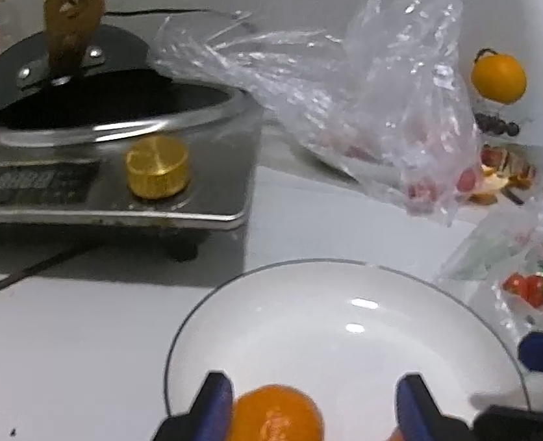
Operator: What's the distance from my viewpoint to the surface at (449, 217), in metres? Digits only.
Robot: 0.389
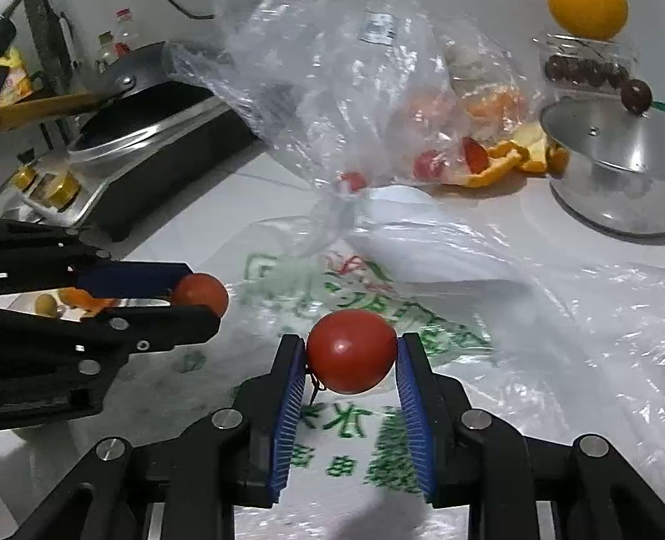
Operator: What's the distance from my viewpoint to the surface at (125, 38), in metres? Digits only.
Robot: 0.645
